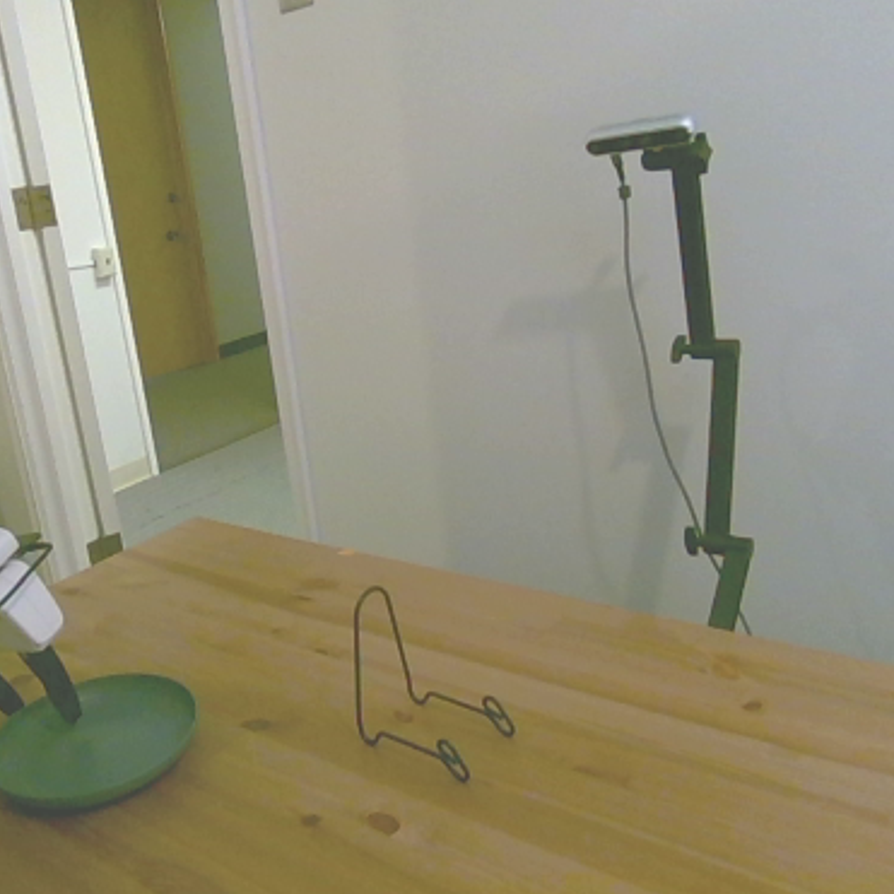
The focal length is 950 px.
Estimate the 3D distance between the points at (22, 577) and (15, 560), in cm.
1.9
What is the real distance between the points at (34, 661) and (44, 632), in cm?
5.1
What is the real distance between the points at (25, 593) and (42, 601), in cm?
1.7
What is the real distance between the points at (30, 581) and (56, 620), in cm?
4.2
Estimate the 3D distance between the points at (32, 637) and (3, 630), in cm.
3.6
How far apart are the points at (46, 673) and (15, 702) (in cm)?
10.8
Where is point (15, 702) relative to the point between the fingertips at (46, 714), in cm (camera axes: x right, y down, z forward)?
-3.7, -0.6, 2.0
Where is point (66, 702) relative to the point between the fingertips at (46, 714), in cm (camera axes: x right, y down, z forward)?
3.0, -2.4, -3.9
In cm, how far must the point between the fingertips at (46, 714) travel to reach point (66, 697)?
5.6
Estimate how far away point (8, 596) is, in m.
0.810
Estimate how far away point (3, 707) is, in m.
0.937
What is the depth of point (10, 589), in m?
0.813
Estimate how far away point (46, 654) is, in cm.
87.0
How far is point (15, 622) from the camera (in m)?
0.812
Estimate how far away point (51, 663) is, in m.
0.875
